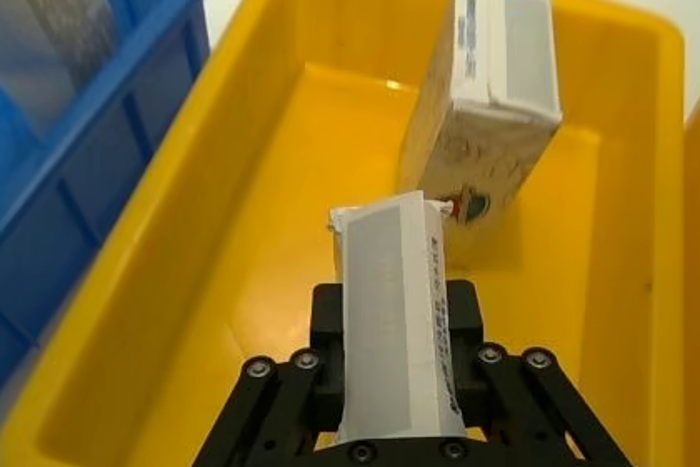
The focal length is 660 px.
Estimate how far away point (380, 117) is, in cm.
31.6
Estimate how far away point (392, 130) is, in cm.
31.2
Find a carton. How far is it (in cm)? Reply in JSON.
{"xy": [385, 279], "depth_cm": 15.6}
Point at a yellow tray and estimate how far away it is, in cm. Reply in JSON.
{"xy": [139, 332], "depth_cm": 21.8}
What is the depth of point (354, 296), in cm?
15.7
